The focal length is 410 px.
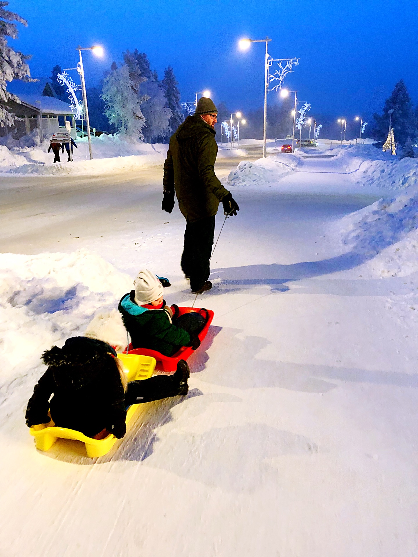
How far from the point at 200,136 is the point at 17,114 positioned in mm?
41704

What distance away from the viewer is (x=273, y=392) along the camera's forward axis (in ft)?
9.62

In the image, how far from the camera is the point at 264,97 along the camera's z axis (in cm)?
2277

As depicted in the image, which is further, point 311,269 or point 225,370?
point 311,269

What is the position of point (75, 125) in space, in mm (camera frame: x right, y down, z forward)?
(-15489, -17743, 47000)

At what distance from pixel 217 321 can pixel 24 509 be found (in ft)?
8.11

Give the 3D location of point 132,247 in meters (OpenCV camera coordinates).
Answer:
(-1.35, -0.55, 7.17)

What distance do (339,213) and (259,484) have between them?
8.77m

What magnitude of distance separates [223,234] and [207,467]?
6.12 meters

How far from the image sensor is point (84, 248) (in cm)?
663

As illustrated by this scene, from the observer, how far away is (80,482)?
2172mm

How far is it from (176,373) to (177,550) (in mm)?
1170

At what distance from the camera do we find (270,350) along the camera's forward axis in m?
3.54

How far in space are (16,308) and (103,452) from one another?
7.26 feet

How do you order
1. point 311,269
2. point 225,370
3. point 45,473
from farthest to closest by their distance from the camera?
point 311,269
point 225,370
point 45,473

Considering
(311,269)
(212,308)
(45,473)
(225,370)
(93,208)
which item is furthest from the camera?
(93,208)

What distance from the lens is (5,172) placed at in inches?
872

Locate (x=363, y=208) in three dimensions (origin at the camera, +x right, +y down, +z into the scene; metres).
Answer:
(2.97, -1.34, 7.80)

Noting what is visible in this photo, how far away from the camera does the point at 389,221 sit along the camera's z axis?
6426 millimetres

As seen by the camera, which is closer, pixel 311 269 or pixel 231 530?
pixel 231 530

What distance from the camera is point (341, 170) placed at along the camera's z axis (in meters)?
24.4

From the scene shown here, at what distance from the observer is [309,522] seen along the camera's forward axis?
6.32ft

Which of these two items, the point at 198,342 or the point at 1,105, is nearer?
the point at 198,342
